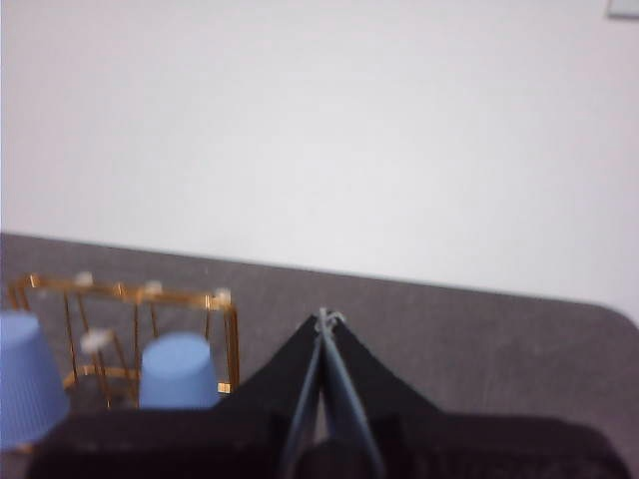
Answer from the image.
Depth reading at the rack located at (130,293)? roughly 430 mm
how far between point (294,24) and the rack located at (130,293) roughly 513 mm
How long would a straight line from point (574,133) to point (87,116) be? roughly 843 mm
From the camera's point of view, is point (582,293) or point (297,380) farther away? point (582,293)
distance camera point (319,201) roughly 824 mm
What distance is point (294,24) from the camera at? roughly 726 mm
Estimate depth: point (111,259). roughly 852 mm
